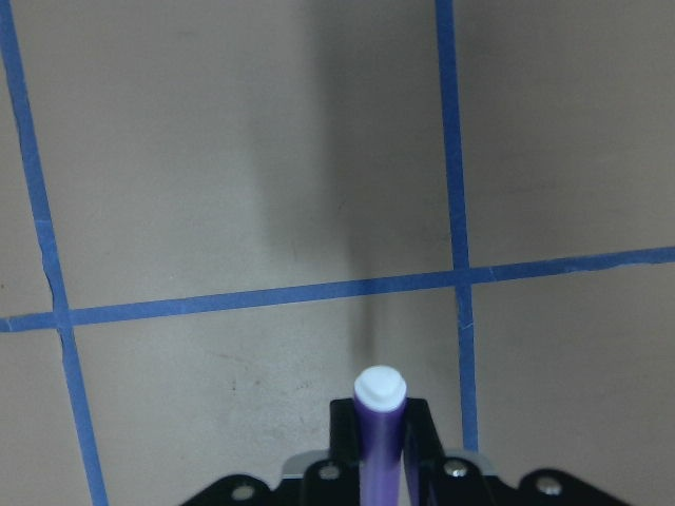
Prompt: How far from the camera would you say the surface at (430, 91) is? Answer in inches. Tell me briefly.
Response: About 11.0 inches from the camera.

Prompt: How far from the camera would you say the surface at (290, 423) is? Answer in inches. Tell me briefly.
Response: About 12.2 inches from the camera.

Prompt: How far from the camera would you say the surface at (304, 309) is? Answer in inches. Tell me briefly.
Response: About 11.7 inches from the camera.

Prompt: How far from the camera would you say the surface at (651, 51) is? Answer in inches. Tell me briefly.
Response: About 11.1 inches from the camera.

